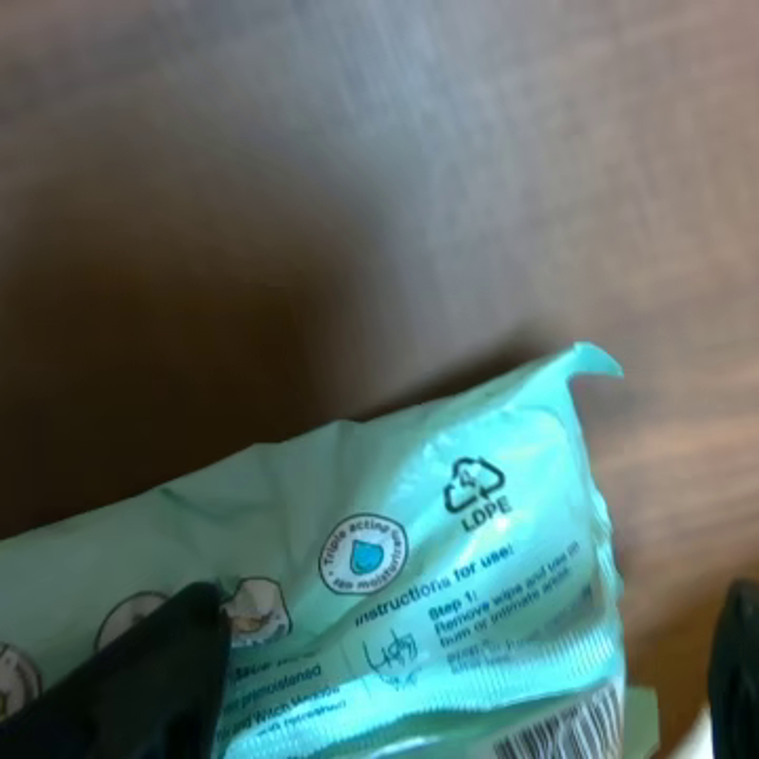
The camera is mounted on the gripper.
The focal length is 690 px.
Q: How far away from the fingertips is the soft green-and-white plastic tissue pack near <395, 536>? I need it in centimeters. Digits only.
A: 1.3
